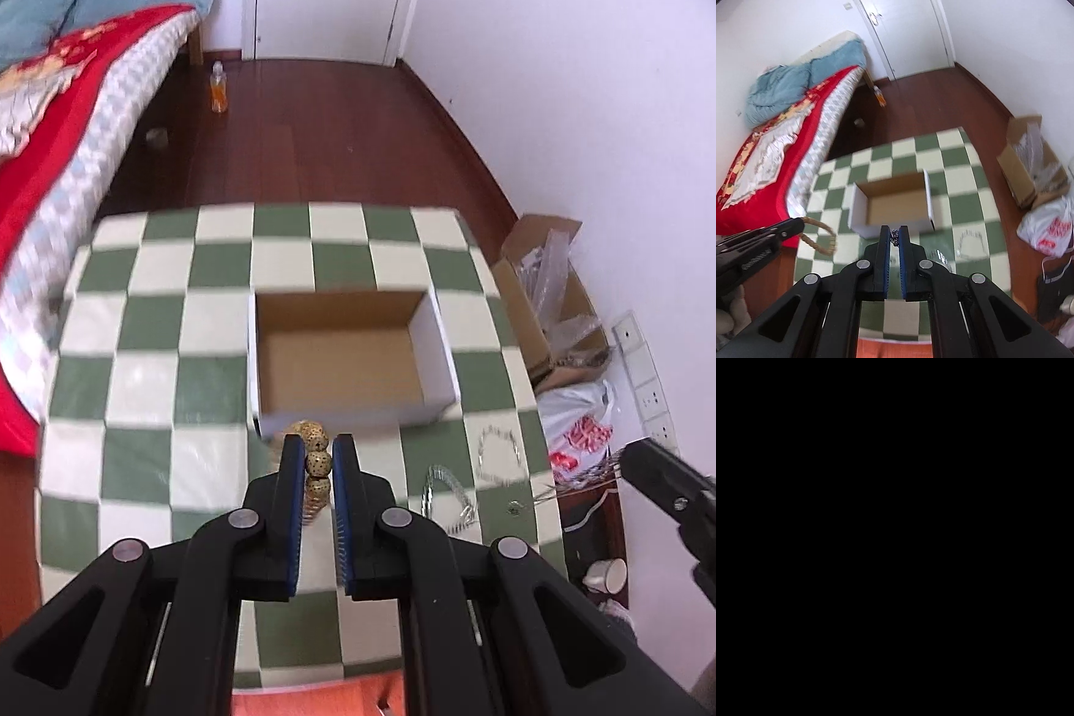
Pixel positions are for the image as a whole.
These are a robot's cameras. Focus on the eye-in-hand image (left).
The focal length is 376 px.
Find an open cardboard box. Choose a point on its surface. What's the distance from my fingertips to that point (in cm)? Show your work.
Where the fingertips would meet: pixel (314, 444), depth ~ 13.1 cm
Open cardboard box: pixel (343, 354), depth ~ 40.4 cm
Forward = object depth - fingertip depth = 40.4 - 13.1 = 27.3 cm
Right of the fingertips ~ 3.1 cm
Down from the fingertips ~ -2.6 cm
Straight-line distance = sqrt(forward**2 + right**2 + down**2) = sqrt(27.3**2 + 3.1**2 + (-2.6)**2) = 27.6 cm
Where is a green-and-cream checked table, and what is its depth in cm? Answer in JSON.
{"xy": [167, 397], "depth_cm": 36.3}
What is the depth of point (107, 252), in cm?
44.0
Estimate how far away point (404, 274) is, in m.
0.468
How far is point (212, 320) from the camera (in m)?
0.409
